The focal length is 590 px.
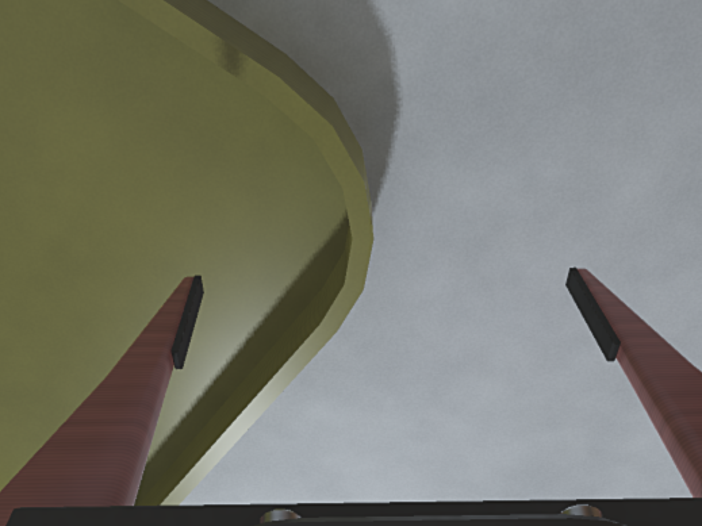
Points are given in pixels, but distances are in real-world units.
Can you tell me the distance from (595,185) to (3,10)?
157 mm

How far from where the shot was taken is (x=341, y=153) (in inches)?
5.36

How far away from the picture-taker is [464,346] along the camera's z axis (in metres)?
0.20

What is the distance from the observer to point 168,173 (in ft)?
0.52

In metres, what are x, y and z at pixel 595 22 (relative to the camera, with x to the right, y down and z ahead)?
(0.058, -0.057, 0.139)

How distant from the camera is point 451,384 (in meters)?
0.20

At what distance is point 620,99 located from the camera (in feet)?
0.49

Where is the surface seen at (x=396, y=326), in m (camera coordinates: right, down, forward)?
(0.015, 0.020, 0.191)

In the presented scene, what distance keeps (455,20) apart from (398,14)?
14 mm

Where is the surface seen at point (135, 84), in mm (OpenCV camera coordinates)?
(-54, -45, 143)

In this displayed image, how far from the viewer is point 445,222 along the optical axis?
0.17m

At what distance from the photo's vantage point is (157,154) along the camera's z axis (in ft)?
0.51

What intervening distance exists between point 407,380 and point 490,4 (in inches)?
4.80

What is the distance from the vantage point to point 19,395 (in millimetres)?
204

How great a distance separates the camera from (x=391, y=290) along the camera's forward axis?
0.18m
